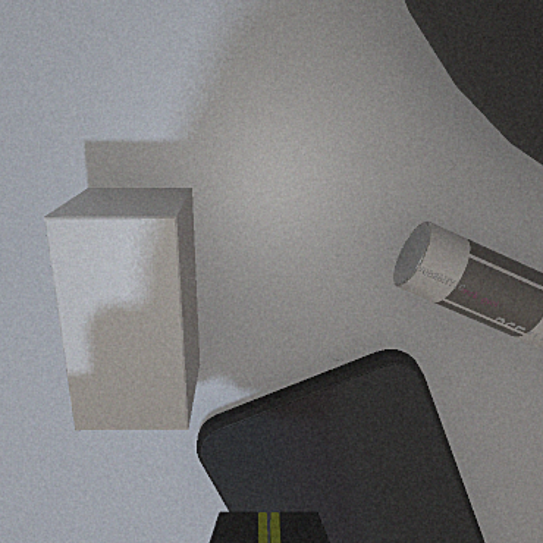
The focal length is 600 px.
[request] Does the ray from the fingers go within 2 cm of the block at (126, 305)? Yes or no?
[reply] No.
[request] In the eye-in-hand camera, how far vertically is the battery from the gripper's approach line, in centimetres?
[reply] The gripper's vertical error to the battery, expressed in its own frame, is 4.3 cm up.
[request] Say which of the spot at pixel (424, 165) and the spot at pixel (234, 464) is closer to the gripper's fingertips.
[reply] Relative to the fingertips, the closer of the spot at pixel (424, 165) and the spot at pixel (234, 464) is the spot at pixel (234, 464).
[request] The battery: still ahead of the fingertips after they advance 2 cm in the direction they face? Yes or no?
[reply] Yes.
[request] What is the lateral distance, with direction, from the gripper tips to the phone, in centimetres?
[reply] To line the gripper up with the phone, it needs to move 3.1 cm right.
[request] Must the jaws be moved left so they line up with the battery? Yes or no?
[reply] No.
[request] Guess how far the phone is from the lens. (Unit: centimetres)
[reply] The photo places the phone at a depth of 18.7 cm.
